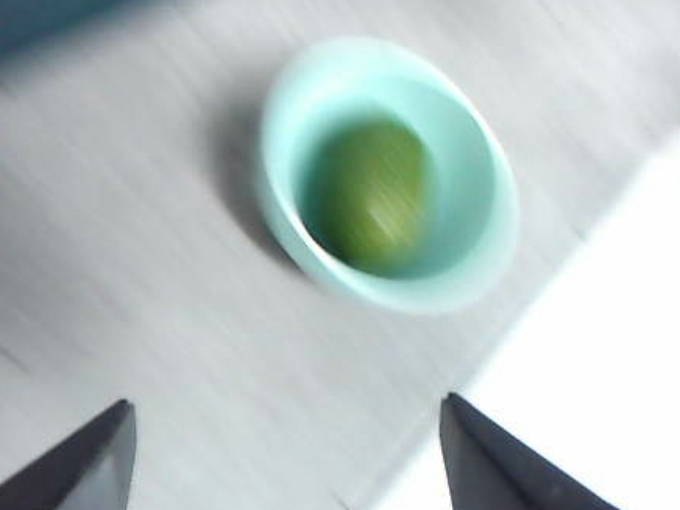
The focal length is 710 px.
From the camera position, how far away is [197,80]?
34.5 cm

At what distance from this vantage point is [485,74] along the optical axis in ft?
1.437

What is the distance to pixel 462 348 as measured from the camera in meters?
0.373

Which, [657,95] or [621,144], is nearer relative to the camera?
[621,144]

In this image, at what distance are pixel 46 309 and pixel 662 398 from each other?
1.127ft

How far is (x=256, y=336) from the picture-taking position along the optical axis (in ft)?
1.059

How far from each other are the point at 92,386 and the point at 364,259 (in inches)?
5.09

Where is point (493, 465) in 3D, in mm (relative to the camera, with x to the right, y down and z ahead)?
(20, 28, 97)

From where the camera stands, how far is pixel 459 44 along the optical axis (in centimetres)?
43.5

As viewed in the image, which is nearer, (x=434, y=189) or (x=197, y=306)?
(x=197, y=306)

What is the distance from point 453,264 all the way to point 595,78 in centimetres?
22.8

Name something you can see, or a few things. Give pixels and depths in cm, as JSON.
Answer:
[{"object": "bowl", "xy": [467, 206], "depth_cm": 34.9}, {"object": "avocado", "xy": [373, 195], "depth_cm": 31.6}]

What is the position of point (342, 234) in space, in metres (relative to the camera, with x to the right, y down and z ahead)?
(0.001, -0.009, 0.321)

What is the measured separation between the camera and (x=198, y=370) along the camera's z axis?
1.003 feet

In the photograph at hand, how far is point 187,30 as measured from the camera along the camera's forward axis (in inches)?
13.81

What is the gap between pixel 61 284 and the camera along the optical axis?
28.8cm

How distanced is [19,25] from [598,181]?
34.1 cm
